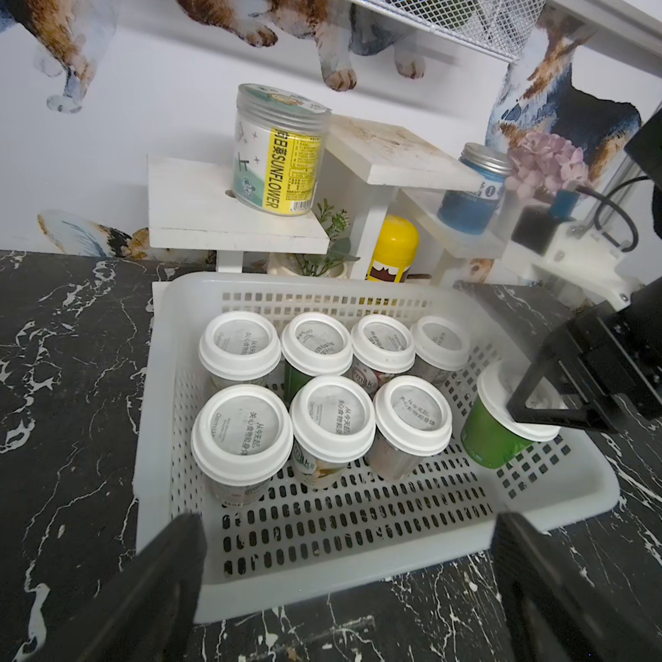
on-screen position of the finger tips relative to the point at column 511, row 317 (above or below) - below
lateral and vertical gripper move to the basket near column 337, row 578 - left: 0.8 cm; down: 11.3 cm
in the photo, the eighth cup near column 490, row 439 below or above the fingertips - above
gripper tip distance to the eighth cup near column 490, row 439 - 28.9 cm
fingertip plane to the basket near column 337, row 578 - 5.5 cm
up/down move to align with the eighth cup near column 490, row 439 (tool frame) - down: 16.0 cm
